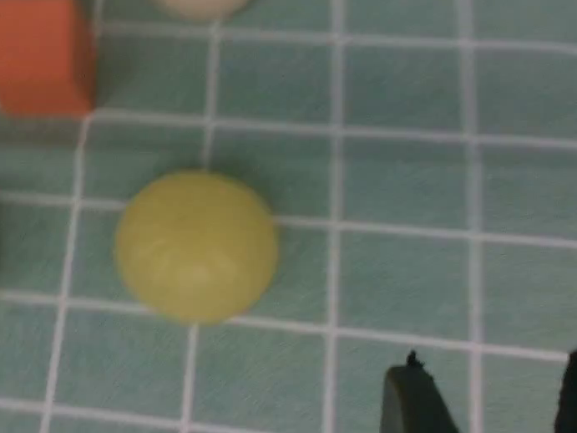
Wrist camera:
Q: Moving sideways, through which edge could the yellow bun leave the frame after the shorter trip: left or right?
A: left
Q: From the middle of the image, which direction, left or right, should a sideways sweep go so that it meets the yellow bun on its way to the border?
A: left
